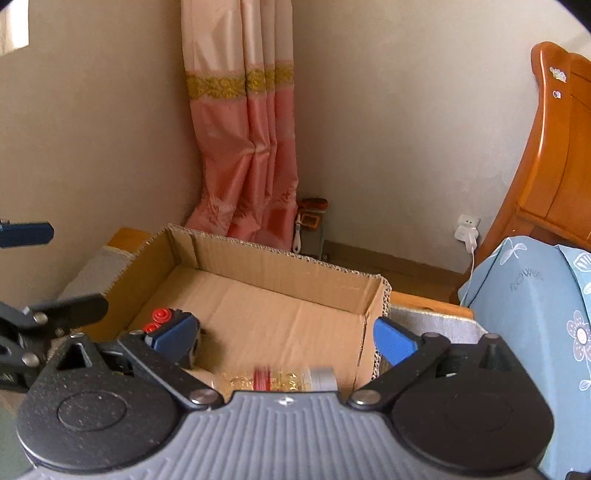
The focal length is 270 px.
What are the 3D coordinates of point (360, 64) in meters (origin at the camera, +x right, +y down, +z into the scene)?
(0.213, -0.534, 0.626)

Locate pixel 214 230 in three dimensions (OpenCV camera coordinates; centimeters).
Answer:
(-16.8, -5.2, 63.8)

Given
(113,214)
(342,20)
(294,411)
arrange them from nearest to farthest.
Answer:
1. (294,411)
2. (113,214)
3. (342,20)

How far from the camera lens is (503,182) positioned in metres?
0.680

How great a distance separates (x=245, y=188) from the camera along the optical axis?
0.635 meters

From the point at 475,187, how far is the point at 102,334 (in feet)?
3.321

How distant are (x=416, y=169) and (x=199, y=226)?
0.679 metres

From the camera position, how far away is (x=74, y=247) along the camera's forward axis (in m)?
0.366

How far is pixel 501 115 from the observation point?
550 millimetres

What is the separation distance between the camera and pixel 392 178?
83.4cm

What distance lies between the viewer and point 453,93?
58.2 cm

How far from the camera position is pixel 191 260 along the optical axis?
317 mm

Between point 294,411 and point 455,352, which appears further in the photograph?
point 455,352

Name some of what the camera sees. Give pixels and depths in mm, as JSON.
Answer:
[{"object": "charger", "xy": [467, 232], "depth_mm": 819}]

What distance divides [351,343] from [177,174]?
0.559 metres

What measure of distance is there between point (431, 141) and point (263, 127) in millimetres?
527

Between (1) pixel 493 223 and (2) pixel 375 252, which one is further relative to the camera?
(2) pixel 375 252

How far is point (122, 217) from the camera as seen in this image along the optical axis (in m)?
0.471
